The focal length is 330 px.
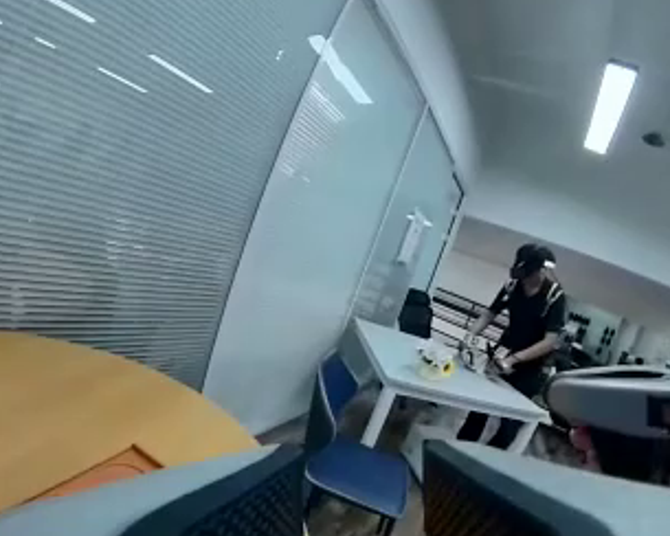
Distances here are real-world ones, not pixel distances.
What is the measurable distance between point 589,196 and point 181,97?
4.69 meters

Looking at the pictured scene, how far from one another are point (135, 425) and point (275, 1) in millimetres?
1383

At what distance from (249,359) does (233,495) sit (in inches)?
65.72

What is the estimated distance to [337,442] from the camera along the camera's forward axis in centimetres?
140.4

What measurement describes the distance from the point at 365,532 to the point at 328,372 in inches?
35.78

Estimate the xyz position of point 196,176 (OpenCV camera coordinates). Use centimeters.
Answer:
(-47.4, -31.1, 109.3)

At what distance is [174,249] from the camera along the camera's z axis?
1.12 m

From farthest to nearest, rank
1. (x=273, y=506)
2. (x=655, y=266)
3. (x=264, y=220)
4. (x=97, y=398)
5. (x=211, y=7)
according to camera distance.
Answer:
(x=655, y=266) → (x=264, y=220) → (x=211, y=7) → (x=97, y=398) → (x=273, y=506)

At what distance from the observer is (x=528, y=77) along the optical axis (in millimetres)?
2890

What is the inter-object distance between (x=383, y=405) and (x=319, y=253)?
0.87 metres

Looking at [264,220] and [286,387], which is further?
[286,387]

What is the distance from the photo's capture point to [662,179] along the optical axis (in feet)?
10.16

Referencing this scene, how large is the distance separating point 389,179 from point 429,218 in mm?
1200

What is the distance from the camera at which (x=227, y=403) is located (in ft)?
5.20

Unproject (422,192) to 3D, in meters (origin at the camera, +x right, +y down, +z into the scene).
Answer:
(0.775, -0.687, 2.859)

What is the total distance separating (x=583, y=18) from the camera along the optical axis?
1.90 meters

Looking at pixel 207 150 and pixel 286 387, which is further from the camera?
pixel 286 387

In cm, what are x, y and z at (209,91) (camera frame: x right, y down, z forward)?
(-42.0, -58.1, 101.1)

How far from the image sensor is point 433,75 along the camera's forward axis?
2.23 meters

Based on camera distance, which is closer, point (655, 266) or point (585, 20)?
point (585, 20)

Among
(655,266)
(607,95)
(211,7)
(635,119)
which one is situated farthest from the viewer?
(655,266)

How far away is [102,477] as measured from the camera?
15.26 inches

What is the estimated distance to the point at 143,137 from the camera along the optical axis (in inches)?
35.41
